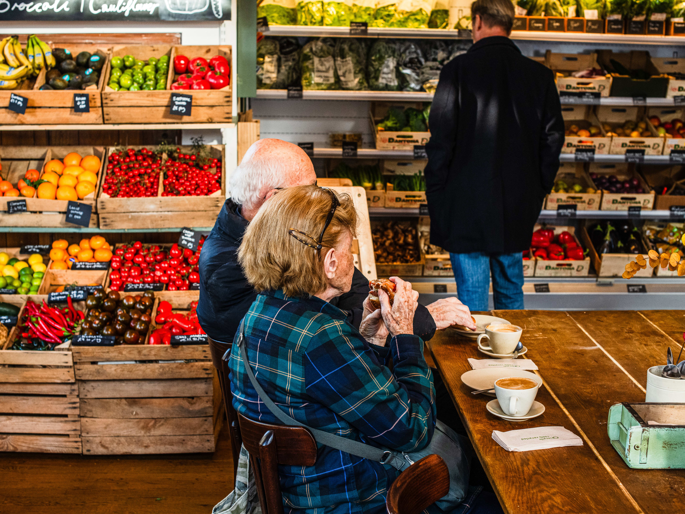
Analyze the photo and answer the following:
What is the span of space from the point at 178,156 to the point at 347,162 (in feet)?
5.93

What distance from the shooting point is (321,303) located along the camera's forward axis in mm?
1392

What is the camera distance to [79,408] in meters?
2.91

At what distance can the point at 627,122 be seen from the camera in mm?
4840

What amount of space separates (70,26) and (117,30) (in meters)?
0.27

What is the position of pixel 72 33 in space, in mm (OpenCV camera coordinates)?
(-1613, -1337, 3480)

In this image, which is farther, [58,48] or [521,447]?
[58,48]

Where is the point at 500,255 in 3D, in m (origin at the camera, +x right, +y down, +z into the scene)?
(0.87, -0.01, 3.21)

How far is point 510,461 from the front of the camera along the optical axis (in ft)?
4.04

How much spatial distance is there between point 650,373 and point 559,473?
367mm

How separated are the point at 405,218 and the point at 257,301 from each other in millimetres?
3691

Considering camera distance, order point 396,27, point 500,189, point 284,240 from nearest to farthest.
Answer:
point 284,240 < point 500,189 < point 396,27

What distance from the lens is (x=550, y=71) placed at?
3141 millimetres

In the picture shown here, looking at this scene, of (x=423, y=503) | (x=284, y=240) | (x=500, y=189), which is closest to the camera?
(x=423, y=503)

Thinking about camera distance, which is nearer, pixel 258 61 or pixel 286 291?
pixel 286 291

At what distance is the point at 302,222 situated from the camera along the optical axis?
4.49ft

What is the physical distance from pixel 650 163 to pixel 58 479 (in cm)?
487

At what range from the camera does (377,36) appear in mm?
4438

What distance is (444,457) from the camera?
1.45m

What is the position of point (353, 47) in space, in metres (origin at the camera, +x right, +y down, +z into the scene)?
(0.09, -1.66, 4.61)

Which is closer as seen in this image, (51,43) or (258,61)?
(51,43)

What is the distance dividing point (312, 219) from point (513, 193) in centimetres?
203

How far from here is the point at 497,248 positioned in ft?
10.2
